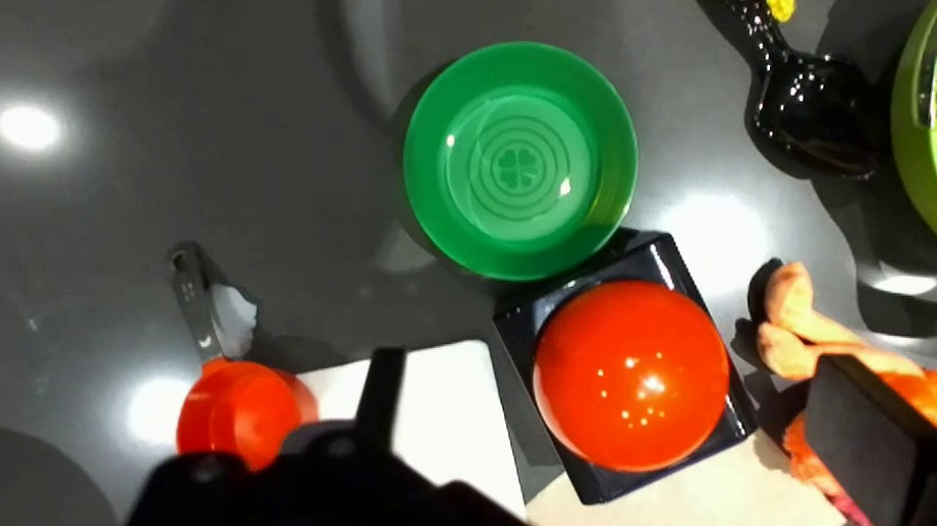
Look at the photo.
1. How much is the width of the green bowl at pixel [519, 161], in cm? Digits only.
12.1
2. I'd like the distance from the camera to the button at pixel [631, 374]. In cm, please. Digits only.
32.6
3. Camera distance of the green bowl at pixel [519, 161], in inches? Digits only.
16.6
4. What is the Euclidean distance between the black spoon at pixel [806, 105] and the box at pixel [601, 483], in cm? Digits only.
22.6
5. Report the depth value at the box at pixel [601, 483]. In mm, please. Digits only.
369
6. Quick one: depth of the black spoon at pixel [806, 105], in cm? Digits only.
39.5
